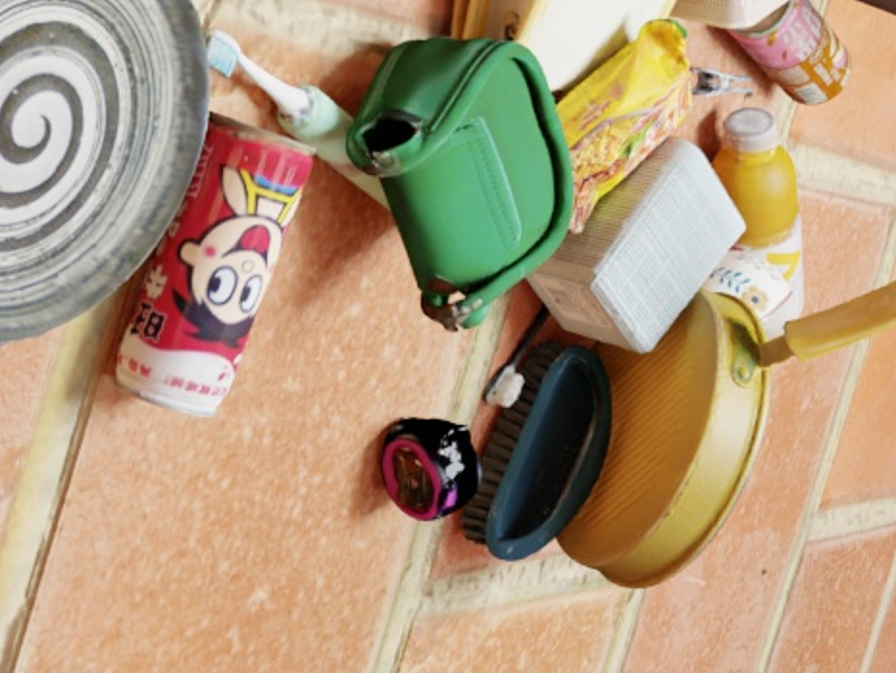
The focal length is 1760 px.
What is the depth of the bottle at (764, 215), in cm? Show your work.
Edges: (769, 111), (757, 321)
True span across the line of sight ≈ 15.6 cm
Span in the image = √((769 - 757)² + (321 - 111)²) = 210 px
Depth = focal length × true span / span in the image = 1760 × 15.6 / 210 = 130.7 cm
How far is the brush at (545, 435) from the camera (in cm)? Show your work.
Edges: (588, 346), (503, 560)
True span across the line of sight ≈ 14.6 cm
Span in the image = √((588 - 503)² + (560 - 346)²) = 230 px
Depth = focal length × true span / span in the image = 1760 × 14.6 / 230 = 111.7 cm
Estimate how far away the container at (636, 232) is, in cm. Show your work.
Edges: (714, 171), (563, 329)
True span across the line of sight ≈ 13.7 cm
Span in the image = √((714 - 563)² + (329 - 171)²) = 219 px
Depth = focal length × true span / span in the image = 1760 × 13.7 / 219 = 110.1 cm
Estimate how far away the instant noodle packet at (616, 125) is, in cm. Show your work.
Edges: (672, 19), (572, 232)
True span across the line of sight ≈ 13.9 cm
Span in the image = √((672 - 572)² + (232 - 19)²) = 235 px
Depth = focal length × true span / span in the image = 1760 × 13.9 / 235 = 104.1 cm
